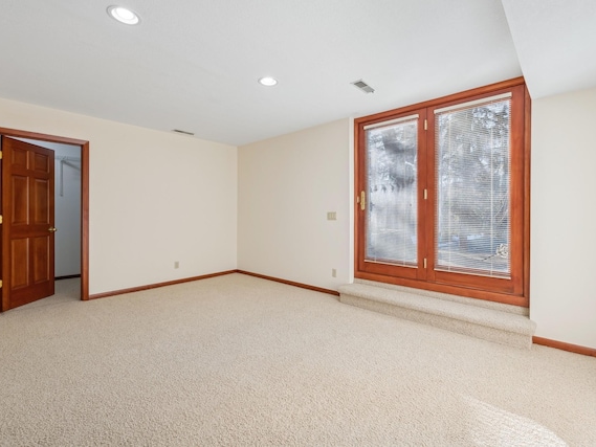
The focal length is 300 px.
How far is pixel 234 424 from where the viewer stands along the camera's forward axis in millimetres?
1638

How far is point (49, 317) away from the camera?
3.35 meters

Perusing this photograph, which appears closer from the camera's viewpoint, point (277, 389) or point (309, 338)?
point (277, 389)

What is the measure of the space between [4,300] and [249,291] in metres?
2.80

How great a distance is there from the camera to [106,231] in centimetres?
419

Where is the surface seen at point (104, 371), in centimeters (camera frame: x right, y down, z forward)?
(-138, 105, 219)

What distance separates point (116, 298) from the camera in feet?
13.4

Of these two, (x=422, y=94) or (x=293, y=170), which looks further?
(x=293, y=170)

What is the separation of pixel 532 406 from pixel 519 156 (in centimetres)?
213

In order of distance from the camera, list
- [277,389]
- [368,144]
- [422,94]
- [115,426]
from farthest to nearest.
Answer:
[368,144] > [422,94] > [277,389] > [115,426]

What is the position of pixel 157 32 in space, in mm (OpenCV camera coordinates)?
(-977, -1330, 2140)

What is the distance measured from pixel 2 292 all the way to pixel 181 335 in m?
2.38

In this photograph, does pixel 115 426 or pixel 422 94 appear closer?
pixel 115 426

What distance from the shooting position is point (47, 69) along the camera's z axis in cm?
270

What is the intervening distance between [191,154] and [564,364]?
5.21 metres

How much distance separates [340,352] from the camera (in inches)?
98.5

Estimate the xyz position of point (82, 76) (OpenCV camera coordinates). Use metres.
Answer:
(-1.98, -1.35, 2.83)

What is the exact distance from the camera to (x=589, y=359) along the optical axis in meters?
2.35

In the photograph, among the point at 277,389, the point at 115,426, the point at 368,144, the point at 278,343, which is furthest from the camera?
the point at 368,144

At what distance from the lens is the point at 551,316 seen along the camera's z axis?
8.54 feet

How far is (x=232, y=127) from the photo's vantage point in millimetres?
4437

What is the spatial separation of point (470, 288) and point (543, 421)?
1.62 meters

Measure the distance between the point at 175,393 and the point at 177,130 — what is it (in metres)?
3.82
